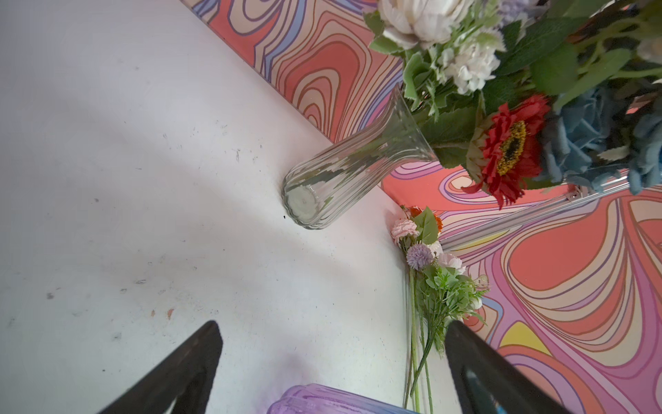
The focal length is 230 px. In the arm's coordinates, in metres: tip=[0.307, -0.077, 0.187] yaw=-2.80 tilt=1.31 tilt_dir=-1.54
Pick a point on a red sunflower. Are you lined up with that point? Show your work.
Red sunflower: pixel (504, 163)
Where the gripper would land if it went straight down: (170, 372)
Error right in the picture ~ 0.117 m
Error up in the picture ~ 0.128 m
Picture right, in the arm's axes = (cos(yaw), sin(yaw)) = (cos(-2.80), sin(-2.80)) = (-0.942, -0.335)
Picture up, in the arm's axes = (-sin(yaw), cos(yaw)) = (0.335, -0.942)
Move = error right * picture right + error up * picture up = 0.117 * (-0.942, -0.335) + 0.128 * (0.335, -0.942) = (-0.067, -0.160) m
New position = tip + move = (0.307, -0.077) + (-0.067, -0.160) = (0.240, -0.237) m
Length of the move = sqrt((-0.067)**2 + (-0.160)**2) = 0.173 m
Lined up (within 0.02 m)? 0.173 >= 0.02, so no
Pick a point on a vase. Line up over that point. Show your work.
Vase: pixel (329, 181)
Where the gripper would land if it went straight down: (170, 372)
Error right in the picture ~ 0.085 m
Error up in the picture ~ 0.200 m
Picture right, in the arm's axes = (cos(yaw), sin(yaw)) = (cos(-2.80), sin(-2.80)) = (-0.942, -0.335)
Picture up, in the arm's axes = (-sin(yaw), cos(yaw)) = (0.335, -0.942)
Move = error right * picture right + error up * picture up = 0.085 * (-0.942, -0.335) + 0.200 * (0.335, -0.942) = (-0.013, -0.217) m
New position = tip + move = (0.307, -0.077) + (-0.013, -0.217) = (0.294, -0.294) m
Length of the move = sqrt((-0.013)**2 + (-0.217)**2) = 0.217 m
Already lined up (within 0.02 m)? 0.217 >= 0.02, so no
